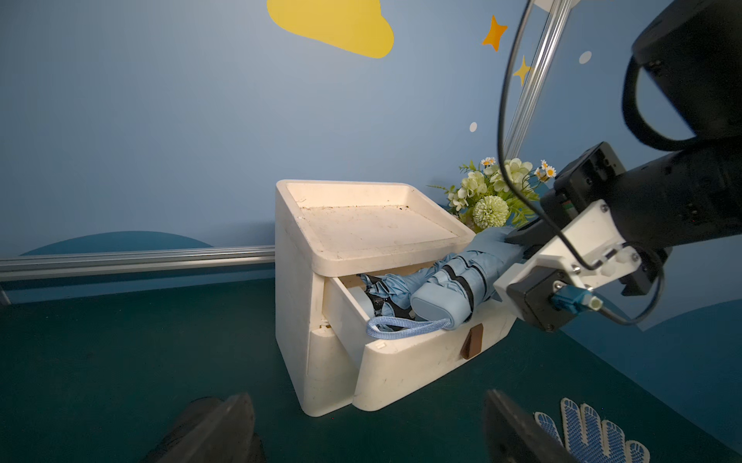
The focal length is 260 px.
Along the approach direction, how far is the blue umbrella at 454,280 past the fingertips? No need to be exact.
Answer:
14 centimeters forward.
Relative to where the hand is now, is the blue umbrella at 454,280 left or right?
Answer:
I'm going with right.
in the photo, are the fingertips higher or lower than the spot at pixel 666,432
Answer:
The fingertips are higher in the photo.
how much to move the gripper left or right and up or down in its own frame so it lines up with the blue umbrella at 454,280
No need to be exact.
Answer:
Shift 8 centimeters right and 5 centimeters down.
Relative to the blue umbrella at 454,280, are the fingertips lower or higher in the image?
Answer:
In the image, the fingertips appear lower than the blue umbrella at 454,280.
